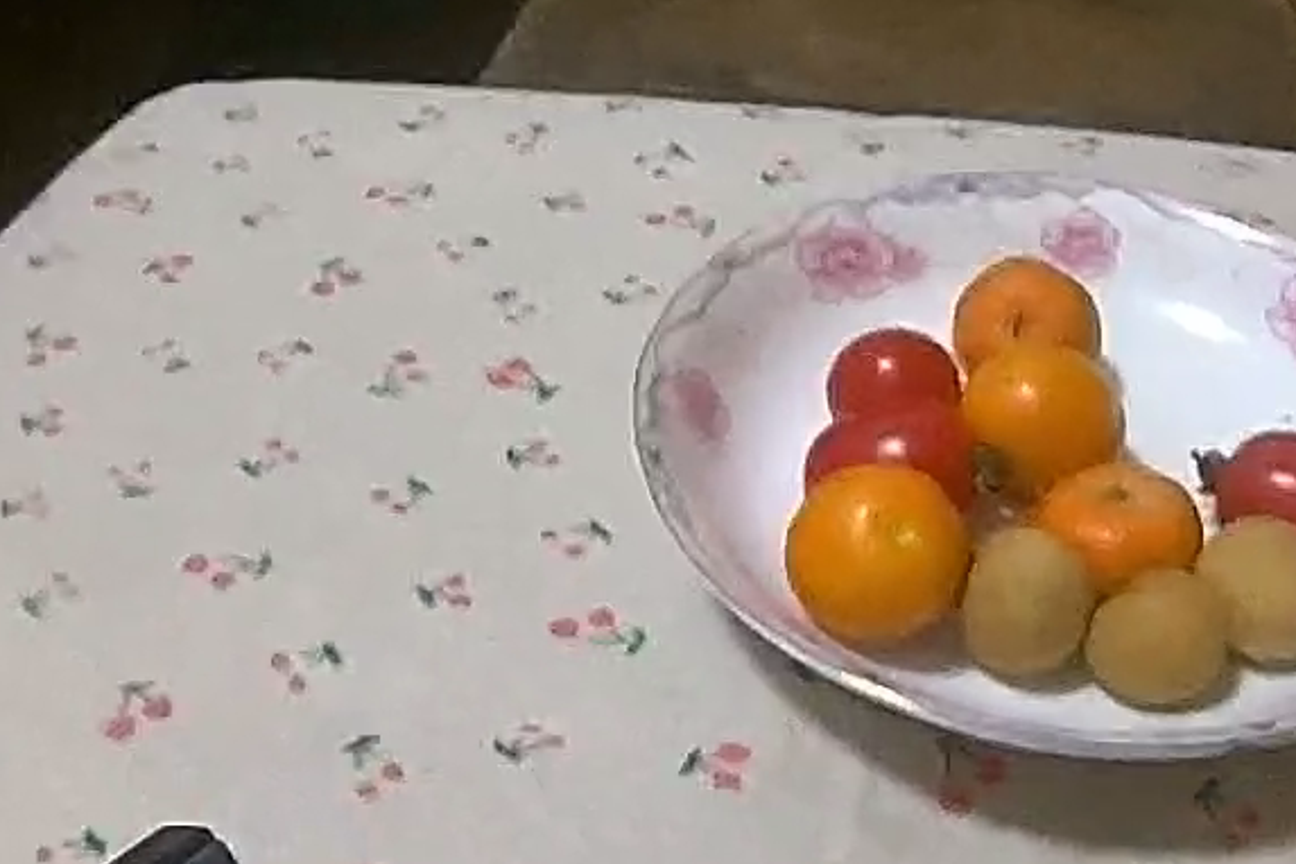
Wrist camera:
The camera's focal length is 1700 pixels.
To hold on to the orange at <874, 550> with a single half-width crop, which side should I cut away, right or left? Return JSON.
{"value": "left"}
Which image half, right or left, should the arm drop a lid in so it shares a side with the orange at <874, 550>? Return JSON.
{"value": "right"}
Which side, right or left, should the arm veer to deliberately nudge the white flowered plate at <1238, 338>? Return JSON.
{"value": "right"}
